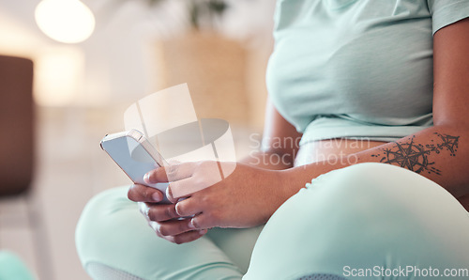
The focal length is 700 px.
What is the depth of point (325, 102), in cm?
98.3
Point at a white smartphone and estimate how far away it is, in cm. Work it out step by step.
Pixel: (134, 156)
Endpoints: (108, 134), (170, 202)
Apparent size = sqrt((170 - 108)**2 + (202 - 134)**2) = 92 px
Real size ~ 10.5 cm
Depth = focal length * real size / apparent size = 700 * 10.5 / 92 = 79.9 cm
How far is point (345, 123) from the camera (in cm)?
97.2
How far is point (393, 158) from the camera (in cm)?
82.5
